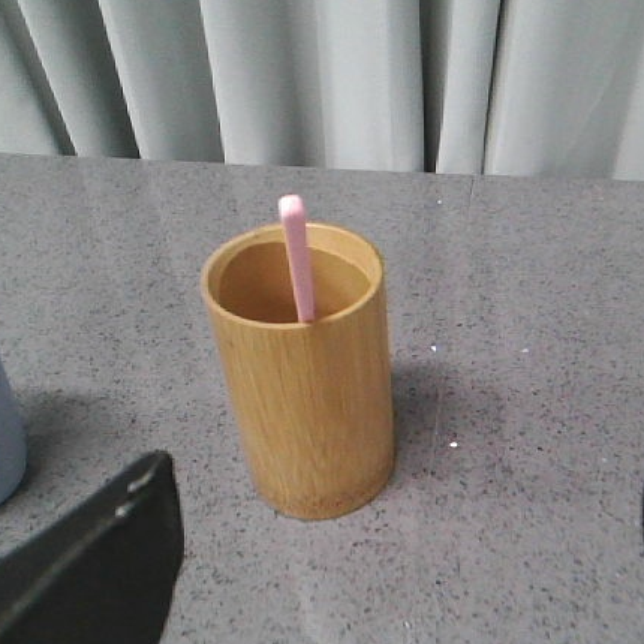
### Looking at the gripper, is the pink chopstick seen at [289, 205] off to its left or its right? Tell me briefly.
Left, no doubt.

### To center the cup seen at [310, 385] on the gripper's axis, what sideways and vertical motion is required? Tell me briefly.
Shift 1.8 inches to the left and 2.9 inches down.

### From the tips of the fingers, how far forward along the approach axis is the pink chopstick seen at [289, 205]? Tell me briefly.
4.6 inches ahead.

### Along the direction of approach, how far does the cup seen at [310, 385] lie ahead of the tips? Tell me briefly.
About 7.2 inches along the axis.

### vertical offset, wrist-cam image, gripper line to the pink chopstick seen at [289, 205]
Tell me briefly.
Shift 0.8 inches up to line up.

